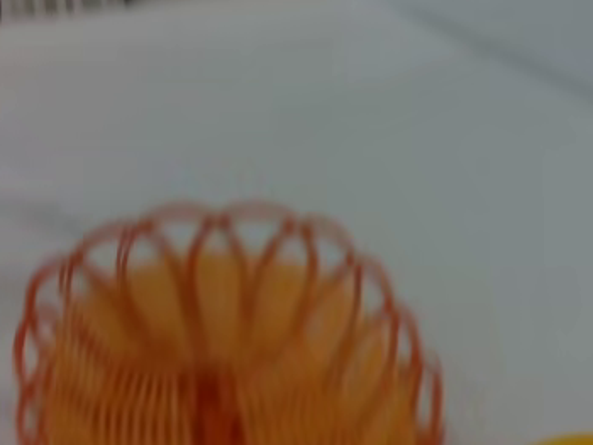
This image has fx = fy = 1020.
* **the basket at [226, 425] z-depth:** 340 mm
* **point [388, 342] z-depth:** 344 mm
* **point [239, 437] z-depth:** 336 mm
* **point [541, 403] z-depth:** 375 mm
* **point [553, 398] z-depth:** 378 mm
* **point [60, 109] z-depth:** 639 mm
